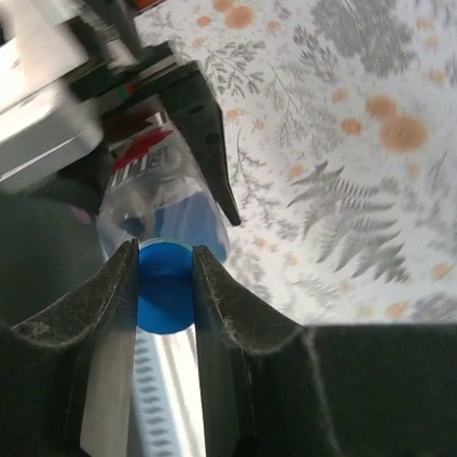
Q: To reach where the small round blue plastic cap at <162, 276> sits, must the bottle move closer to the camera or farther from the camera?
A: Closer
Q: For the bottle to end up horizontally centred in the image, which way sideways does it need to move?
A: Right
